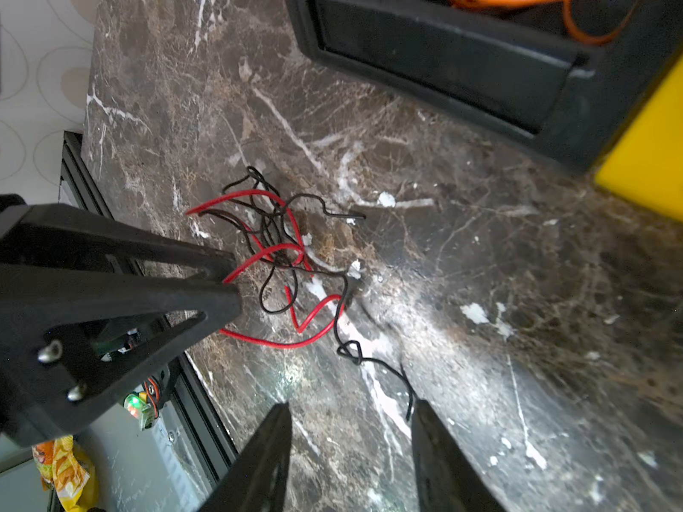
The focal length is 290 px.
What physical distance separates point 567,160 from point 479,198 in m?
0.043

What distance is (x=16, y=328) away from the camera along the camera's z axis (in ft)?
0.297

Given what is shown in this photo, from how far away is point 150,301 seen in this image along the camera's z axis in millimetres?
113

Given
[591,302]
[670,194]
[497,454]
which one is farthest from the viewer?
[497,454]

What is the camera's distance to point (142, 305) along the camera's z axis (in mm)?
111

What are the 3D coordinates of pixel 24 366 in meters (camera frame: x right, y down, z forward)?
(-0.104, 0.034, 0.098)

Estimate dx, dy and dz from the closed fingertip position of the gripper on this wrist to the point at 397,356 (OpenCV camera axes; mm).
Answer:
(27, -2, 51)

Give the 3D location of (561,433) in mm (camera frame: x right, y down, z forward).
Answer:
(84, 64, 107)

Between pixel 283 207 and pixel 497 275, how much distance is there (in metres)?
0.128

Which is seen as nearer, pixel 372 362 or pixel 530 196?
pixel 530 196

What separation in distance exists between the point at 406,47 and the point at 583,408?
0.134 metres

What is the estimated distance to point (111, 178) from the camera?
35.6 centimetres

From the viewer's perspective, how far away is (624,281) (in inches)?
3.66

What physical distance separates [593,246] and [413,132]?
82 millimetres

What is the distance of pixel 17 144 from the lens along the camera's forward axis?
16.53 inches

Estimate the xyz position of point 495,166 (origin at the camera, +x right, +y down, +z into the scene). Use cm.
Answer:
(6.2, -3.4, 11.3)

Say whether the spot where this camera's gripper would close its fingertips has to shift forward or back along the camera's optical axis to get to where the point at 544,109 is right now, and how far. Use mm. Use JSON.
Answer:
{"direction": "back", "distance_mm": 22}

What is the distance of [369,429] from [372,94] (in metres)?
0.167

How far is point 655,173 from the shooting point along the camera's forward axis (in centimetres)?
6.2

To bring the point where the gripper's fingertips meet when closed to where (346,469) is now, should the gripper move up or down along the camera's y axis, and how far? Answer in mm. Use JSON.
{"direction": "down", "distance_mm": 70}

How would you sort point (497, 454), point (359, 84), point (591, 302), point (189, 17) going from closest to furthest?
point (591, 302)
point (497, 454)
point (359, 84)
point (189, 17)

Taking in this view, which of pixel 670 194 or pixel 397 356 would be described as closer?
pixel 670 194

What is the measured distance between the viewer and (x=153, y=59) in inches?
10.64

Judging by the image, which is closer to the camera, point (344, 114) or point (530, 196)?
point (530, 196)

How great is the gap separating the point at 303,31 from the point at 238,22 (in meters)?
0.116

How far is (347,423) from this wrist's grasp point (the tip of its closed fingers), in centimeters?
8.5

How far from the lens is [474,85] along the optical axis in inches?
3.27
